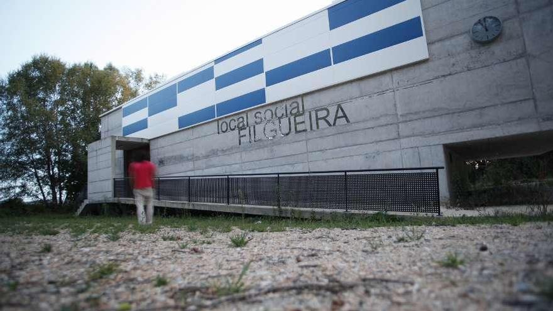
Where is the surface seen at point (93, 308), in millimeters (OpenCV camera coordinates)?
(-1255, 1054, 1926)

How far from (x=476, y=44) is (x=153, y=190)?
10.9 metres

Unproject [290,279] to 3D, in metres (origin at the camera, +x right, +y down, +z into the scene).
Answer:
(0.12, 1.10, 2.48)

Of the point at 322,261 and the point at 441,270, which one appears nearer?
the point at 441,270

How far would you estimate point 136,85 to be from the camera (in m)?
30.7

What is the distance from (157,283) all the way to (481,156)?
15974 millimetres

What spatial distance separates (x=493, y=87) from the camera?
8.81 meters

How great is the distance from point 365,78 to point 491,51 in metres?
3.96

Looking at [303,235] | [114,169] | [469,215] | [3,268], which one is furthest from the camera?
[114,169]

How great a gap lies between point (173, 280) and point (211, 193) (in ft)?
27.0

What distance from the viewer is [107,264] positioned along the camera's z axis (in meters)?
3.05

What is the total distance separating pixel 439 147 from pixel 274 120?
6.85 meters

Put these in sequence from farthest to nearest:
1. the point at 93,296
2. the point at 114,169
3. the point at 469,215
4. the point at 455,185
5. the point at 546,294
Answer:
the point at 114,169 → the point at 455,185 → the point at 469,215 → the point at 93,296 → the point at 546,294

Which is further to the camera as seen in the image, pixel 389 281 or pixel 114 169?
pixel 114 169

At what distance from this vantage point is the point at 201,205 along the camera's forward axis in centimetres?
1065

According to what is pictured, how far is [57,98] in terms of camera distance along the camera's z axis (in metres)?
22.2

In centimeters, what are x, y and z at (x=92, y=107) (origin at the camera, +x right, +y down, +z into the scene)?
(-1562, -411, 2380)

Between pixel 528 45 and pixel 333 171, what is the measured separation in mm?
7016

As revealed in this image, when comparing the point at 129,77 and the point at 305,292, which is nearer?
the point at 305,292

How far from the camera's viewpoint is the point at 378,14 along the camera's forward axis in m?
10.8

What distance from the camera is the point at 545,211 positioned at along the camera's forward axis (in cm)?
565

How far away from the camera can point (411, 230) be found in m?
4.75

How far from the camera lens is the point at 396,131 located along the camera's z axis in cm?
1022
